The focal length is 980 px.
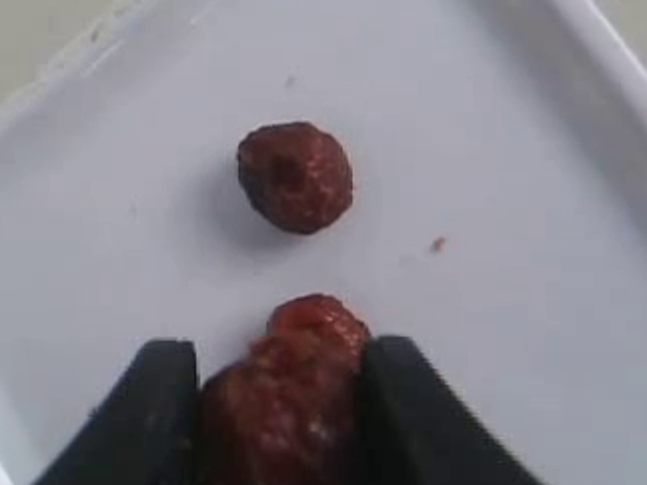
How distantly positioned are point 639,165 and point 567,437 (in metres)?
0.061

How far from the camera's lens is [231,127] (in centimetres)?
23.6

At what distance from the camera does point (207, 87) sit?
237mm

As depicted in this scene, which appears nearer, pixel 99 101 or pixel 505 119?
pixel 505 119

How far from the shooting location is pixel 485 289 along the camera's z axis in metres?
0.223

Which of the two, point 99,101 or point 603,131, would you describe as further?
point 99,101

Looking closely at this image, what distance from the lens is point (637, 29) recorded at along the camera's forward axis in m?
0.207

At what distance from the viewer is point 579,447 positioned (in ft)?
0.727

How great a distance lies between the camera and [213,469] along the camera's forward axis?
10.8 centimetres

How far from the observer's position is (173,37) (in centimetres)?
23.7

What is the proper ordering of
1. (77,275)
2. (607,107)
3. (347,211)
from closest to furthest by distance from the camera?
1. (607,107)
2. (347,211)
3. (77,275)

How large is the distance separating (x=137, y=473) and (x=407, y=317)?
146 millimetres

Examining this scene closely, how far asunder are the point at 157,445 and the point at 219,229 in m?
0.151

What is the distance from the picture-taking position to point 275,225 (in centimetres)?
22.3

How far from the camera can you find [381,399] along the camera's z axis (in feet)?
0.336

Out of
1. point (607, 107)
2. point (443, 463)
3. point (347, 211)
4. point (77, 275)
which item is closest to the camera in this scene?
point (443, 463)

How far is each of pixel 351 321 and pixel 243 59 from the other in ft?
0.220

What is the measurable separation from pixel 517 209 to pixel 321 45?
5.8 cm

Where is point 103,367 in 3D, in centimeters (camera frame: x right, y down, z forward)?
(-5.7, 3.2, 25.6)

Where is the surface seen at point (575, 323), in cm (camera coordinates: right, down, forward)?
(5.4, 1.7, 21.8)

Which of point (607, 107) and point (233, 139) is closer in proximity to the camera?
point (607, 107)

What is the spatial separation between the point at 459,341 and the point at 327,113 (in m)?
0.060

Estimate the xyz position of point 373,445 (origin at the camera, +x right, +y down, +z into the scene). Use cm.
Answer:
(0.5, 2.1, 10.8)
